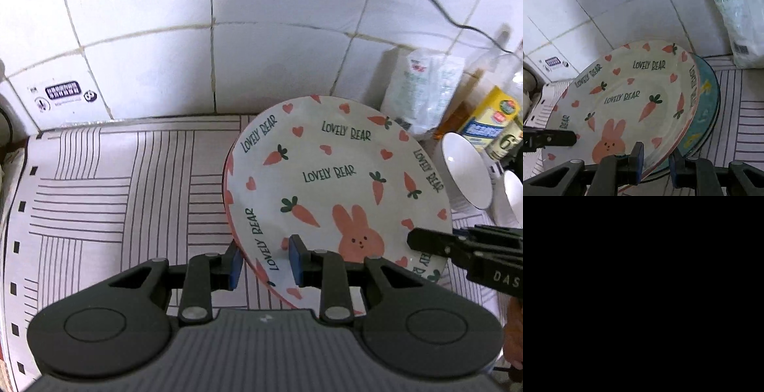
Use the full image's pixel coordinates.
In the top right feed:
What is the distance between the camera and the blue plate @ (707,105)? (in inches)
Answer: 8.1 inches
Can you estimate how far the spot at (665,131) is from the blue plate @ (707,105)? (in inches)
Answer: 2.7 inches
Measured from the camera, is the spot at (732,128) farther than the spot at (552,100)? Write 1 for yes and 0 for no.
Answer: 0
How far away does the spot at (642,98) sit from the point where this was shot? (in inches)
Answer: 8.1 inches
